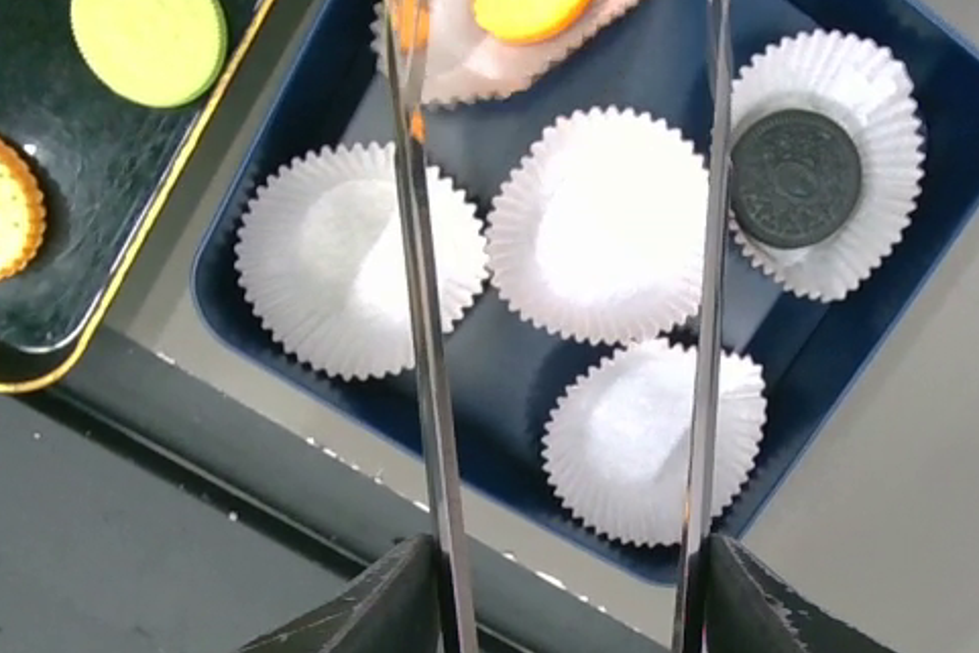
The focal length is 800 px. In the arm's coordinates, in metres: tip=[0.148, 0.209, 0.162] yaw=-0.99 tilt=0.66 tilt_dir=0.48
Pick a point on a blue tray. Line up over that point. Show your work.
Blue tray: pixel (644, 62)
Where the gripper would land: (549, 422)
Error right in the image ≈ 0.033 m
Error up in the image ≈ 0.120 m
Image right, in the arm's axes = (cos(yaw), sin(yaw)) = (cos(-0.99), sin(-0.99)) = (0.549, -0.836)
Image up, in the arm's axes = (-sin(yaw), cos(yaw)) = (0.836, 0.549)
Move = error right × image right + error up × image up = 0.033 × (0.549, -0.836) + 0.120 × (0.836, 0.549) = (0.118, 0.038) m
Goal = tip + move = (0.148, 0.209) + (0.118, 0.038) = (0.266, 0.247) m
Distance to move = √(0.118² + 0.038²) = 0.124 m
Lined up already (within 0.02 m)? 0.124 ≥ 0.02, so no
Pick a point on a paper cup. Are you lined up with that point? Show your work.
Paper cup: pixel (318, 253)
Where the gripper would land: (549, 422)
Error right in the image ≈ -0.079 m
Error up in the image ≈ 0.055 m
Image right, in the arm's axes = (cos(yaw), sin(yaw)) = (cos(-0.99), sin(-0.99)) = (0.549, -0.836)
Image up, in the arm's axes = (-sin(yaw), cos(yaw)) = (0.836, 0.549)
Move = error right × image right + error up × image up = -0.079 × (0.549, -0.836) + 0.055 × (0.836, 0.549) = (0.003, 0.096) m
Goal = tip + move = (0.148, 0.209) + (0.003, 0.096) = (0.151, 0.305) m
Distance to move = √(0.003² + 0.096²) = 0.096 m
Lined up (within 0.02 m)? 0.096 ≥ 0.02, so no
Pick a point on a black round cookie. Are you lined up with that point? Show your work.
Black round cookie: pixel (798, 167)
Where the gripper would land: (549, 422)
Error right in the image ≈ 0.084 m
Error up in the image ≈ 0.085 m
Image right, in the arm's axes = (cos(yaw), sin(yaw)) = (cos(-0.99), sin(-0.99)) = (0.549, -0.836)
Image up, in the arm's axes = (-sin(yaw), cos(yaw)) = (0.836, 0.549)
Move = error right × image right + error up × image up = 0.084 × (0.549, -0.836) + 0.085 × (0.836, 0.549) = (0.117, -0.024) m
Goal = tip + move = (0.148, 0.209) + (0.117, -0.024) = (0.265, 0.185) m
Distance to move = √(0.117² + (-0.024)²) = 0.119 m
Lined up (within 0.02 m)? 0.119 ≥ 0.02, so no
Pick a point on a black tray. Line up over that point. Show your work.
Black tray: pixel (106, 153)
Where the gripper would land: (549, 422)
Error right in the image ≈ -0.145 m
Error up in the image ≈ 0.087 m
Image right, in the arm's axes = (cos(yaw), sin(yaw)) = (cos(-0.99), sin(-0.99)) = (0.549, -0.836)
Image up, in the arm's axes = (-sin(yaw), cos(yaw)) = (0.836, 0.549)
Move = error right × image right + error up × image up = -0.145 × (0.549, -0.836) + 0.087 × (0.836, 0.549) = (-0.007, 0.169) m
Goal = tip + move = (0.148, 0.209) + (-0.007, 0.169) = (0.141, 0.378) m
Distance to move = √((-0.007)² + 0.169²) = 0.169 m
Lined up already (within 0.02 m)? 0.169 ≥ 0.02, so no
